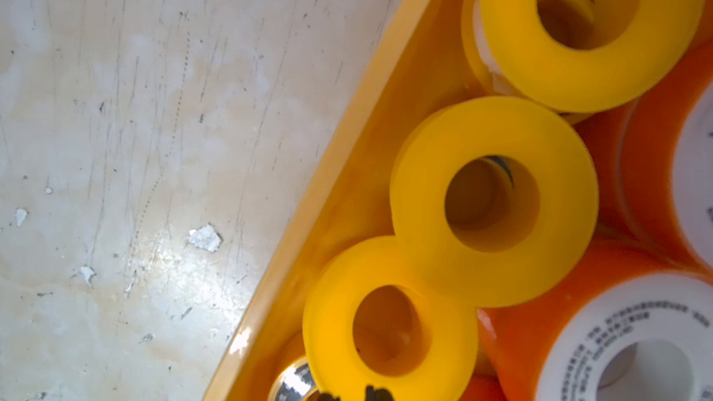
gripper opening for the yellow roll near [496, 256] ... 2.4 in
